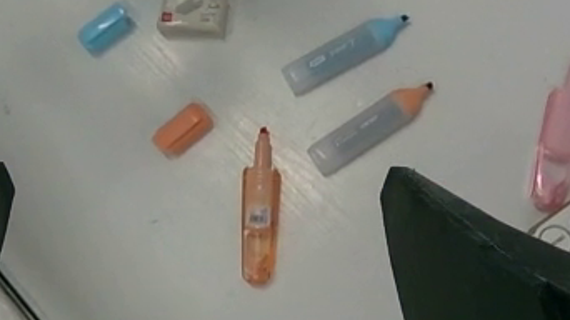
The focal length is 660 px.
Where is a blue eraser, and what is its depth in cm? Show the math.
Pixel: (112, 25)
Edges: (83, 46), (127, 13)
Span in the image = sqrt((127 - 83)^2 + (46 - 13)^2) = 55 px
Real span ≈ 4.5 cm
Distance = focal length * real span / span in the image = 660 * 4.5 / 55 = 54.0 cm
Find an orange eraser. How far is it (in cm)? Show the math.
Pixel: (194, 122)
Edges: (160, 148), (207, 111)
Span in the image = sqrt((207 - 160)^2 + (148 - 111)^2) = 60 px
Real span ≈ 4.6 cm
Distance = focal length * real span / span in the image = 660 * 4.6 / 60 = 50.6 cm
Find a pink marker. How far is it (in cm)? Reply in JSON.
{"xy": [567, 109], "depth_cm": 44.7}
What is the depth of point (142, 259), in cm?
49.1
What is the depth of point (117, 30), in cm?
54.3
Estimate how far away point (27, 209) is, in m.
0.523
